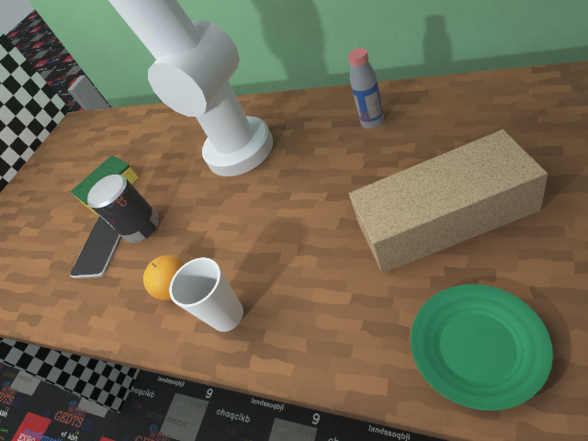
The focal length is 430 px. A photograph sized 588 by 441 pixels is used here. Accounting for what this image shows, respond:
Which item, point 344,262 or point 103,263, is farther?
point 103,263

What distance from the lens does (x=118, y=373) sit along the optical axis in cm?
140.2

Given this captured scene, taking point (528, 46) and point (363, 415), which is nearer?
point (363, 415)

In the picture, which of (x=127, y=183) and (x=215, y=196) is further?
(x=215, y=196)

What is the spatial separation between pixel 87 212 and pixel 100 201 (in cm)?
21.3

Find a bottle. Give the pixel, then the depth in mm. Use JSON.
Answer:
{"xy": [366, 89], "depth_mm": 700}

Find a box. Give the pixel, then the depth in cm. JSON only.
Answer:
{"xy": [448, 199], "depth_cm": 52.8}

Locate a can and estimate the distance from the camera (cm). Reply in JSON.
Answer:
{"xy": [123, 208], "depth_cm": 70.7}

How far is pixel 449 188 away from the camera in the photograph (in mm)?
538

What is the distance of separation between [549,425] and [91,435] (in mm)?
1427

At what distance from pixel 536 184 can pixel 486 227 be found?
79 mm

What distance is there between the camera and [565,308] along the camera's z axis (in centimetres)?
47.9

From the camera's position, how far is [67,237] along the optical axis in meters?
0.846

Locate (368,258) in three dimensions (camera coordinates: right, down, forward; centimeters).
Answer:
(10.5, 5.4, 59.9)

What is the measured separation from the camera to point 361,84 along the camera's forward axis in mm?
693

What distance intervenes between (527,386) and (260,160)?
54.4 cm

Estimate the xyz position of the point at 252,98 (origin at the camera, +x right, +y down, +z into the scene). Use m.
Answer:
(-0.093, -0.270, 0.945)

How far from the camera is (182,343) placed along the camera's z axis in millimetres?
610

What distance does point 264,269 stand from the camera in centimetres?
64.4

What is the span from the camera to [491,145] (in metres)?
0.559

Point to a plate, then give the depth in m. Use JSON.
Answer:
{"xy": [481, 347], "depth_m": 0.477}
